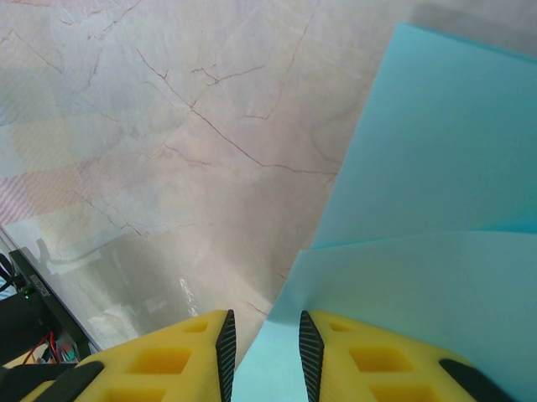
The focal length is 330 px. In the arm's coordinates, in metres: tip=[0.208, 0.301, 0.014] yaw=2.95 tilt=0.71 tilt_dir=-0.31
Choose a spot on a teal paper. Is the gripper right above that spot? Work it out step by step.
Teal paper: pixel (440, 159)
Going straight down, the gripper lands at: (283, 314)
Error right in the image ~ 0.035 m
Error up in the image ~ 0.053 m
Image right, in the arm's axes = (cos(yaw), sin(yaw)) = (cos(2.95), sin(2.95)) = (-0.982, 0.190)
Image up, in the arm's axes = (-sin(yaw), cos(yaw)) = (-0.190, -0.982)
Move = error right * image right + error up * image up = 0.035 * (-0.982, 0.190) + 0.053 * (-0.190, -0.982) = (-0.044, -0.045) m
Target = tip + move = (0.208, 0.301) + (-0.044, -0.045) = (0.164, 0.256) m
Distance to move = sqrt((-0.044)**2 + (-0.045)**2) = 0.063 m
Lined up (within 0.02 m)? 0.063 >= 0.02, so no
